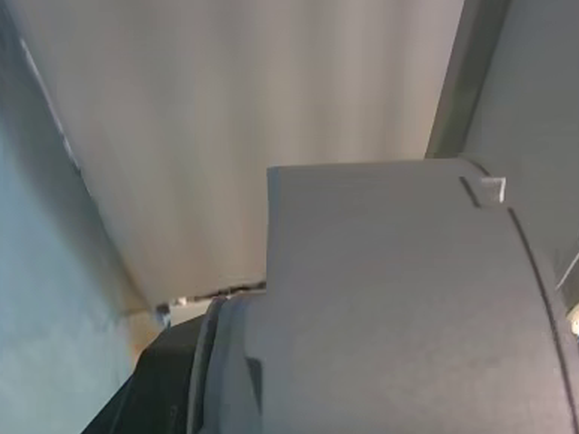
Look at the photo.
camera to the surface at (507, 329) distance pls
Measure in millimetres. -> About 65 millimeters
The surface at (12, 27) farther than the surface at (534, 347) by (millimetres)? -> About 547 millimeters
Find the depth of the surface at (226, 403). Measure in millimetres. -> About 66 millimeters
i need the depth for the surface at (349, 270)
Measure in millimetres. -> About 69 millimeters
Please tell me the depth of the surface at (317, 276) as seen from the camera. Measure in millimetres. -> About 68 millimeters
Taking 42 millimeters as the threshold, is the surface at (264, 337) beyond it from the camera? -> Yep
